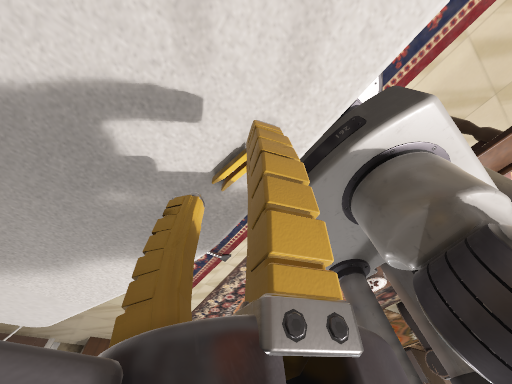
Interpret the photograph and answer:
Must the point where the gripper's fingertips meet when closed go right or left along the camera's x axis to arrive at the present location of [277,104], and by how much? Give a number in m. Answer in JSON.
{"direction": "right", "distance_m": 0.027}

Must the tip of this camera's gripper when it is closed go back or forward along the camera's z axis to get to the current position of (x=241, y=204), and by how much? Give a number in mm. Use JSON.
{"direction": "forward", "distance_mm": 81}

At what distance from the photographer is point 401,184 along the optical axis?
22.3 centimetres

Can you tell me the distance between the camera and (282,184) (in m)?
0.060

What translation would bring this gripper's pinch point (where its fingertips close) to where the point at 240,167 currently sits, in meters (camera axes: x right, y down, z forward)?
(-0.005, -0.024, 0.047)

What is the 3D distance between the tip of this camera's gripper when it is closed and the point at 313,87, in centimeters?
10.1

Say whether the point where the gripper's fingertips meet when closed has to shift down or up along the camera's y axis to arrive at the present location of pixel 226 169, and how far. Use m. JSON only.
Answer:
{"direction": "up", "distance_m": 0.022}

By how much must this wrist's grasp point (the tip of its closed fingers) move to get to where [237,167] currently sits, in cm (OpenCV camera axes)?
(-0.8, -2.3, 4.1)

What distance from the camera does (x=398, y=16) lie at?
0.134 m

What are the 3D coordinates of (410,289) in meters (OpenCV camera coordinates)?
(0.282, 0.178, 0.362)

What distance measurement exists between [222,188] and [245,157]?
41 mm

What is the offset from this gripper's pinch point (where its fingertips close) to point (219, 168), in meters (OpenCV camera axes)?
(-0.026, -0.024, 0.053)

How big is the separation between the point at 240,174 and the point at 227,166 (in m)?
0.014

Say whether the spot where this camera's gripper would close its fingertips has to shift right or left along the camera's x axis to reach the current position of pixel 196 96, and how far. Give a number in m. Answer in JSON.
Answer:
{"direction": "left", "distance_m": 0.037}

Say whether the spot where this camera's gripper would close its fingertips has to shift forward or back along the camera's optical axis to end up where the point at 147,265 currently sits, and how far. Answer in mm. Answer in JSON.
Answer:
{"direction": "back", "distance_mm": 45}

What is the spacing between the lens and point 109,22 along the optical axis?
12.6 centimetres

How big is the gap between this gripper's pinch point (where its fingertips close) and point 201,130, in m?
0.072

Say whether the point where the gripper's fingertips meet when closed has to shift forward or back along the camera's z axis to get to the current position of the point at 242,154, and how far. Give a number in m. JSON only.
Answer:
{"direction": "forward", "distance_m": 0.036}

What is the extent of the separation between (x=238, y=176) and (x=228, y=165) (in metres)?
0.014

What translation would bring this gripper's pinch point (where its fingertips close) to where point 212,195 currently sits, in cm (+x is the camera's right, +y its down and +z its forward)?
(-3.7, 0.3, 7.1)
